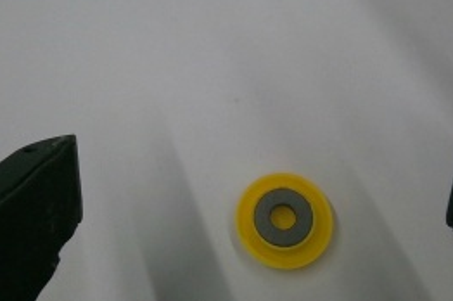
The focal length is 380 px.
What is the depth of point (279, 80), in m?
0.149
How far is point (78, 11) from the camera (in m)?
0.177
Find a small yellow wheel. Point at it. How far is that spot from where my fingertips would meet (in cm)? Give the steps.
Where the fingertips would meet: pixel (255, 141), depth: about 11.2 cm
Small yellow wheel: pixel (284, 218), depth: about 12.0 cm
Forward = object depth - fingertip depth = 12.0 - 11.2 = 0.8 cm
Right of the fingertips: about 1.0 cm
Down from the fingertips: about 2.5 cm
Total distance = sqrt(forward^2 + right^2 + down^2) = sqrt(0.8^2 + 1.0^2 + 2.5^2) = 2.8 cm
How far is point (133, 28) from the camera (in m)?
0.169
